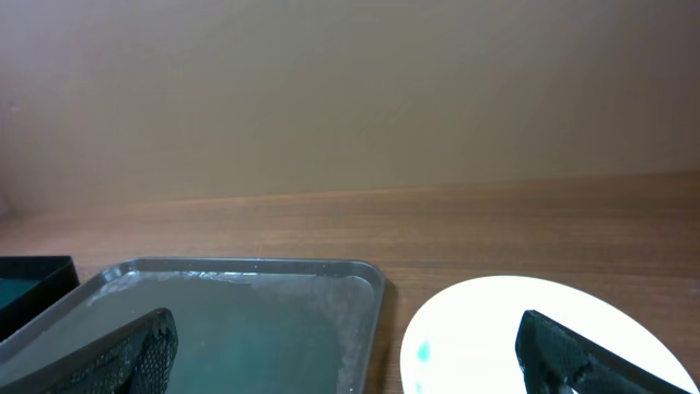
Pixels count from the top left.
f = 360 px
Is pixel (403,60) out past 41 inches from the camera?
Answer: nope
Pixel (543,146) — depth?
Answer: 21.5 inches
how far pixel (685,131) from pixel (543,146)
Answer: 7.2 inches
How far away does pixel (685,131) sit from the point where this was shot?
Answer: 19.6 inches
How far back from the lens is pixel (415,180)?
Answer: 24.2 inches
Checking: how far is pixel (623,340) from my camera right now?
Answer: 10.4 inches
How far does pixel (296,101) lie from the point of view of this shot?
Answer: 23.3 inches
